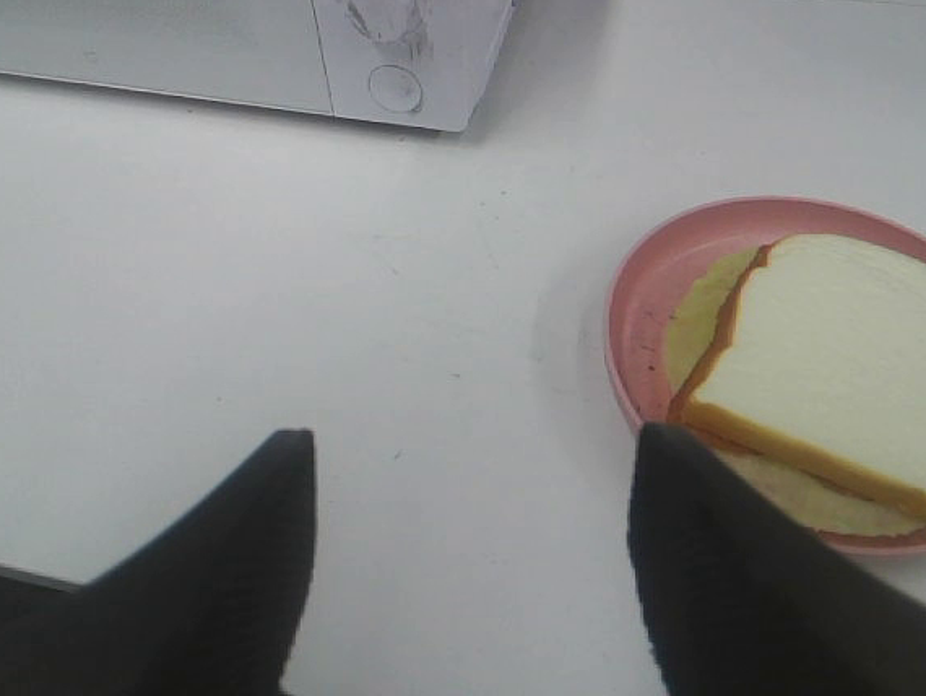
Does the TCP fall short of the sandwich at x=845, y=363 after 30 centimeters along its heading? Return a boolean. Answer: false
What's the straight-line gap from fingertip to the round pink plate at x=634, y=308? Reply in plain English. Answer: Distance from the claw tips to the round pink plate at x=634, y=308 is estimated at 33.7 centimeters.
How far should you strafe to line up with the sandwich at x=845, y=363? Reply in plain English. Answer: In the left-right direction, the sandwich at x=845, y=363 is displaced from the claw by 17.3 centimeters right.
